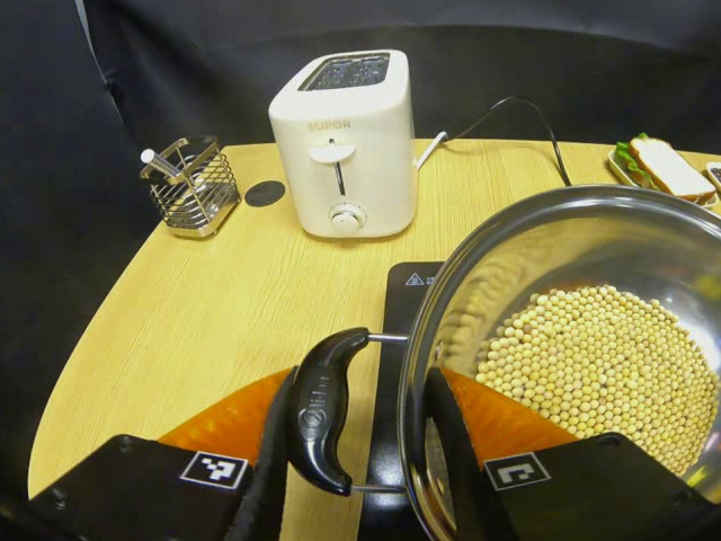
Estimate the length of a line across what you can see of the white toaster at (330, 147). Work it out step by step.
Actual size ≈ 11.2 cm
Endpoints: (278, 151), (413, 141)
Apparent size = √((413 − 278)² + (151 − 141)²) = 135 px
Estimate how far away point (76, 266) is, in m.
0.460
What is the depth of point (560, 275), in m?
0.214
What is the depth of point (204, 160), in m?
0.334
